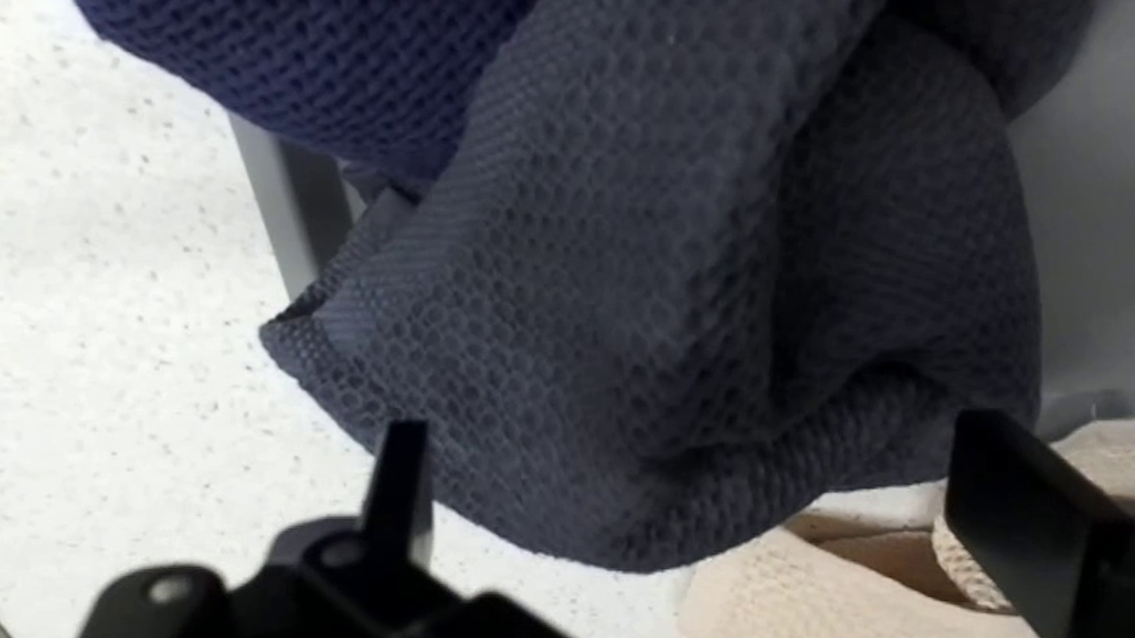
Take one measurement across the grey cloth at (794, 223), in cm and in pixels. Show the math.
True size ≈ 13.4 cm
Endpoints: (535, 5), (1027, 418)
Size in the image = √((1027 − 535)² + (418 − 5)²) = 642 px
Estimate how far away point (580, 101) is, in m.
0.172
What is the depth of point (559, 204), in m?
0.180
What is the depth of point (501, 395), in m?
0.204
